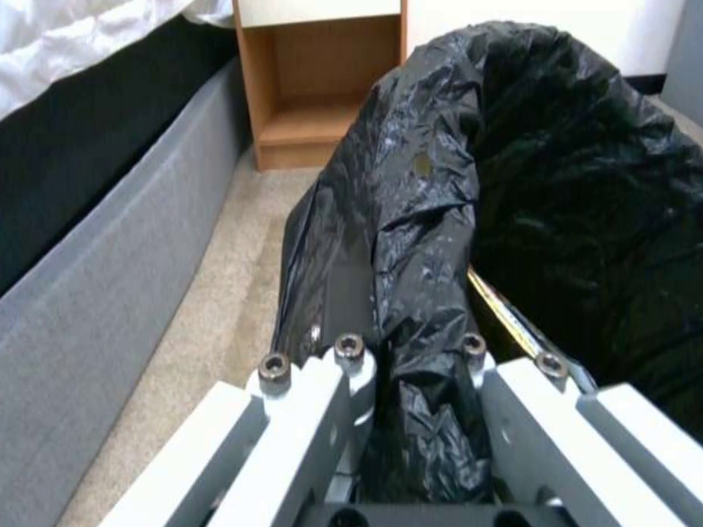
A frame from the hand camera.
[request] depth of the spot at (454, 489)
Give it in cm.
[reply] 8.1 cm
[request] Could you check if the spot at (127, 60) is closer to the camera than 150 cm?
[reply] yes
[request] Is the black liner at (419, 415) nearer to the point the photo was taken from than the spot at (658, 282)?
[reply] yes
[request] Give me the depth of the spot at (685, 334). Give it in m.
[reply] 0.205 m
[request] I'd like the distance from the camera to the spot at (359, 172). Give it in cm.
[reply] 13.5 cm
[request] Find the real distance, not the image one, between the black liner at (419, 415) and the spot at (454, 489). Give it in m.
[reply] 0.013 m
